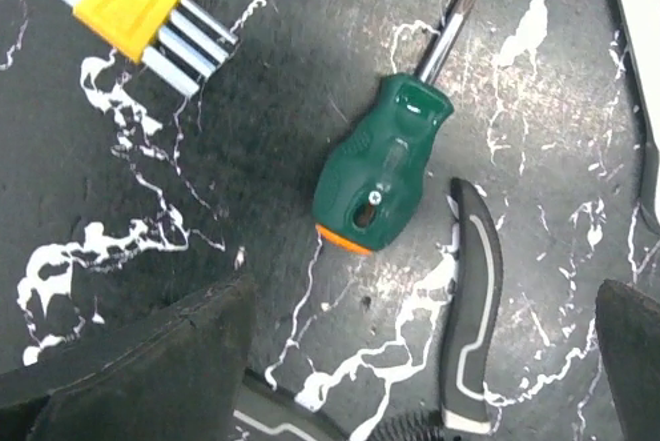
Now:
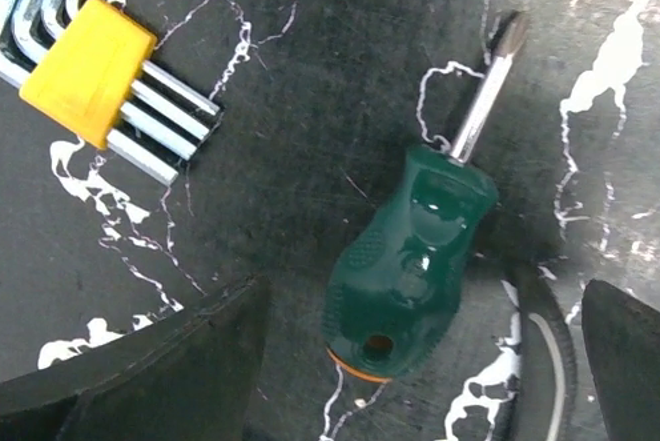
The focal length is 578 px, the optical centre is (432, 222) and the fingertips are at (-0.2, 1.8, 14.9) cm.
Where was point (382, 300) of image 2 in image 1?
[369, 179]
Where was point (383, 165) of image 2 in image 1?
[363, 95]
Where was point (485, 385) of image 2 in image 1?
[429, 289]
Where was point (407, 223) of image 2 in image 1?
[390, 122]
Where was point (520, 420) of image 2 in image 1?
[458, 317]
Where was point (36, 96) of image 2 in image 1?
[89, 13]
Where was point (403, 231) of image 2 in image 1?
[387, 127]
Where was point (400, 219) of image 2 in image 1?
[383, 121]
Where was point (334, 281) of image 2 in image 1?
[328, 170]
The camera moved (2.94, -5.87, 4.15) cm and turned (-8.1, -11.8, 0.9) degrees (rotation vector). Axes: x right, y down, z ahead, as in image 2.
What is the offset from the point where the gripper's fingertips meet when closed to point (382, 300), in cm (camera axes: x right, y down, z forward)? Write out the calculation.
Same point in image 1: (369, 179)
Lens distortion: small
Corrected for the turn = (369, 179) rotated by (8.1, 11.8, -0.9) degrees = (487, 95)
Disparity in y = 95 − 300 = -205 px
Pixels from centre = 95 − 222 = -127 px
Depth = (focal length × move down − pixels from centre × move ahead) ÷ disparity = (578 × (-5.87) − (-127) × 4.15) ÷ (-205) = (-3392.86 − (-527.05)) ÷ (-205) = -2865.81 ÷ (-205) = 14.0 cm
Right of the camera = (x − centre x) × depth ÷ focal length = (382 − 432) × 14.0 ÷ 578 = -1.2 cm
Down from the camera = (y − centre y) × depth ÷ focal length = (300 − 222) × 14.0 ÷ 578 = 1.9 cm
From the fingertips = (right, down, depth) − fingertips = (-1.2, 1.9, 14.0) − (-0.2, 1.8, 14.9) = (-1.0, 0.1, -0.9) cm
Would the fingertips close on that exact spot? yes
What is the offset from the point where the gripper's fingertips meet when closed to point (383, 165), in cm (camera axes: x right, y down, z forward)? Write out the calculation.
Same point in image 1: (363, 95)
Lens distortion: small
Corrected for the turn = (363, 95) rotated by (8.1, 11.8, -0.9) degrees = (480, 7)
Disparity in y = 7 − 165 = -158 px
Pixels from centre = 7 − 222 = -215 px
Depth = (focal length × move down − pixels from centre × move ahead) ÷ disparity = (578 × (-5.87) − (-215) × 4.15) ÷ (-158) = (-3392.86 − (-892.25)) ÷ (-158) = -2500.61 ÷ (-158) = 15.8 cm
Right of the camera = (x − centre x) × depth ÷ focal length = (383 − 432) × 15.8 ÷ 578 = -1.3 cm
Down from the camera = (y − centre y) × depth ÷ focal length = (165 − 222) × 15.8 ÷ 578 = -1.6 cm
From the fingertips = (right, down, depth) − fingertips = (-1.3, -1.6, 15.8) − (-0.2, 1.8, 14.9) = (-1.1, -3.4, 0.9) cm
Would the fingertips close on that exact spot? no
